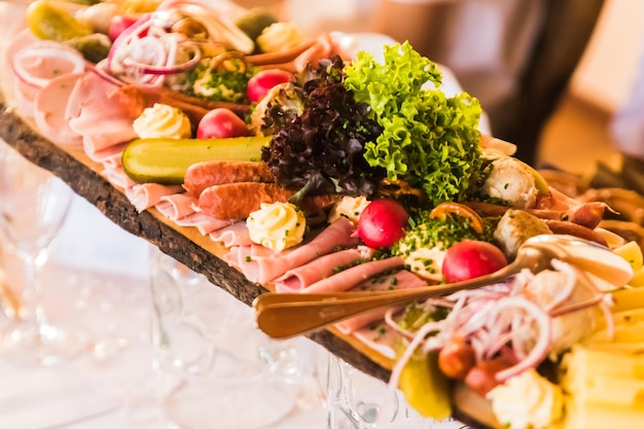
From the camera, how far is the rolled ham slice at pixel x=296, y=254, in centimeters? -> 84.0 cm
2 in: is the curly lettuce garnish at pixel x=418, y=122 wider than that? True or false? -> true
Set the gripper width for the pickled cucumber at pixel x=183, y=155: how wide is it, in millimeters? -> 33 mm
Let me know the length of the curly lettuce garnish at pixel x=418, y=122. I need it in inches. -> 4.8 in
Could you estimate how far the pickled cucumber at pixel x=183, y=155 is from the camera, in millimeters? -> 926 mm
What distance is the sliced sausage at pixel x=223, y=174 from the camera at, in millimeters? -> 900 mm
